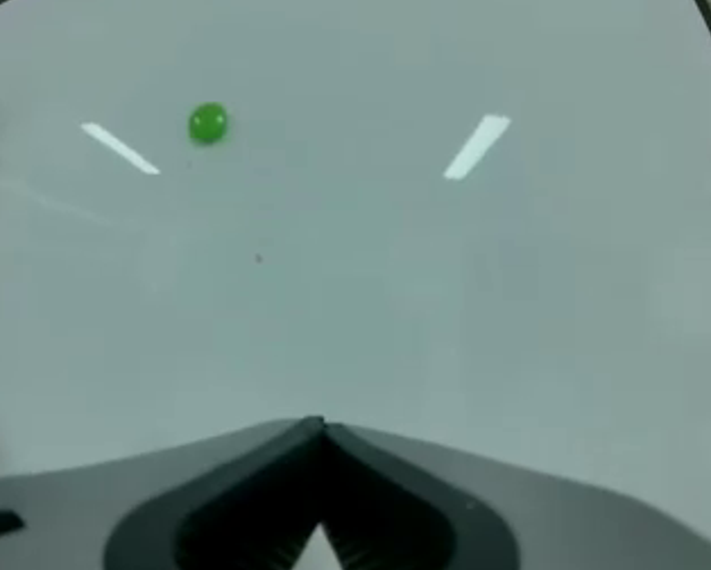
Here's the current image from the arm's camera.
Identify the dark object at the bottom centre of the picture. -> It is the robot's gripper, with its two dark fingers meeting at a point.
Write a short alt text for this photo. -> Gripper facing a glossy pale surface with a small round green object
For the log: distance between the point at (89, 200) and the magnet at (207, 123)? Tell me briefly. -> About 12.7 centimeters apart.
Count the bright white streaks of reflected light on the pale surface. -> Two streaks
